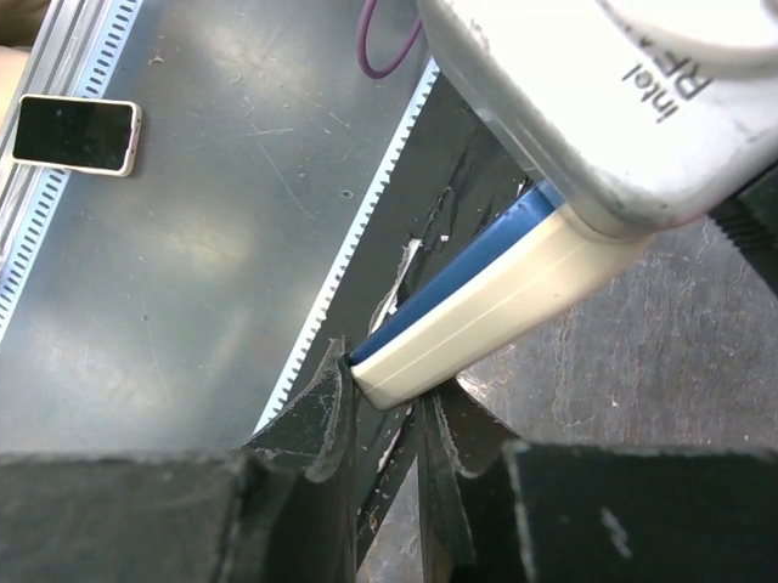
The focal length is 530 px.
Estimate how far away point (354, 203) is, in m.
0.494
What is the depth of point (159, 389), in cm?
54.6
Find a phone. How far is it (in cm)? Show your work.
Position in the image: (75, 132)
Endpoints: (72, 169), (82, 98)
Size in the image = √((82 - 72)² + (169 - 98)²) = 72 px
Physical size ≈ 8.0 cm
Distance = focal length · physical size / size in the image = 530 · 8.0 / 72 = 58.9 cm
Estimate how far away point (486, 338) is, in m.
0.100
